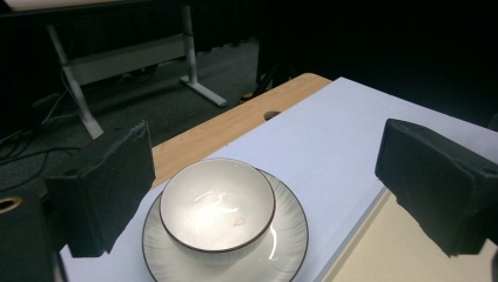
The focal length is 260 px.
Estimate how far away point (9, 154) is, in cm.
138.8
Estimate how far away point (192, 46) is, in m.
1.761
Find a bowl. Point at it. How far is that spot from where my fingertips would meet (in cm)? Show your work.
Where the fingertips would meet: pixel (260, 130), depth: about 10.8 cm
Bowl: pixel (223, 186), depth: about 30.7 cm
Ahead = object depth - fingertip depth = 30.7 - 10.8 = 19.9 cm
Right of the fingertips: about -3.5 cm
Down from the fingertips: about 5.9 cm
Straight-line distance = sqrt(ahead^2 + right^2 + down^2) = sqrt(19.9^2 + (-3.5)^2 + 5.9^2) = 21.0 cm
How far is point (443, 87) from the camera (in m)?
0.829
